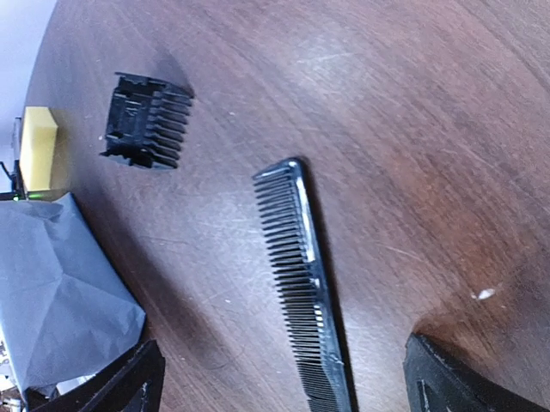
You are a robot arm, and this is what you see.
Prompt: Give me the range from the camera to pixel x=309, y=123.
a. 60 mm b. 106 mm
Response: b

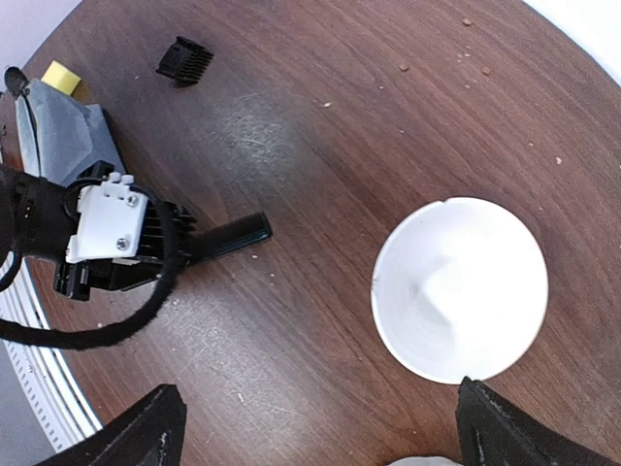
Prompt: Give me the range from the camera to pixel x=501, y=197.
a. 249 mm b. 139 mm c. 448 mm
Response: a

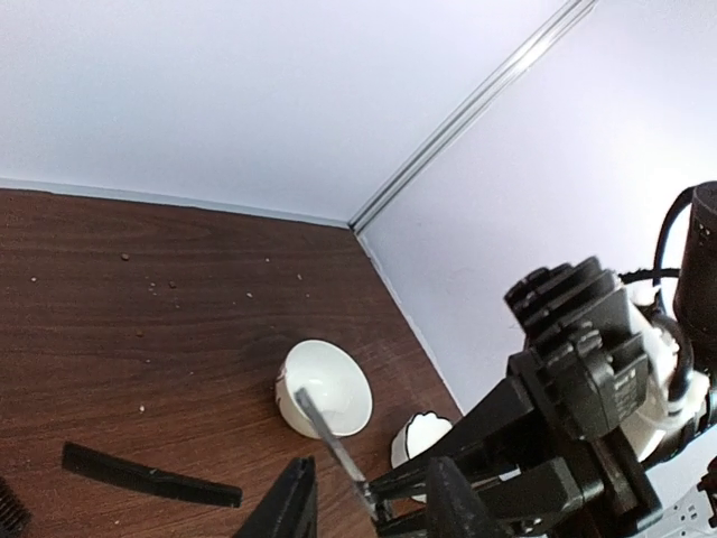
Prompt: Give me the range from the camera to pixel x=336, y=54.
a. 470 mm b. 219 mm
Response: a

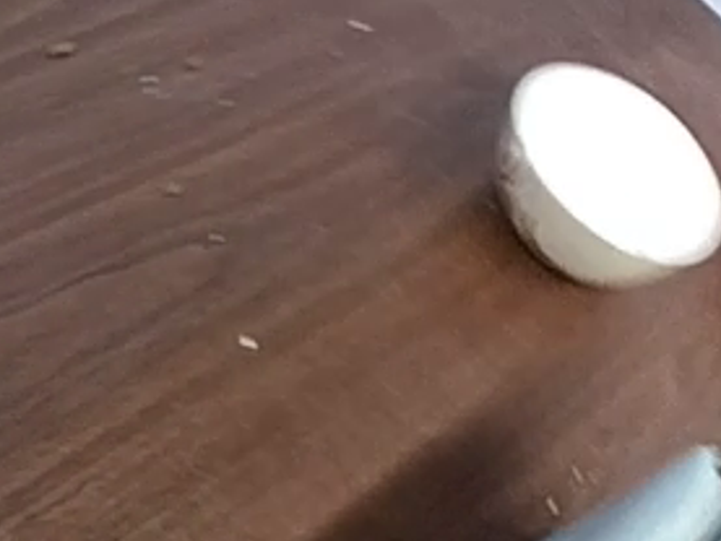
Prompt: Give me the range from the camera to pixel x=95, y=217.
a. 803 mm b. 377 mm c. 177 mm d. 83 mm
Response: b

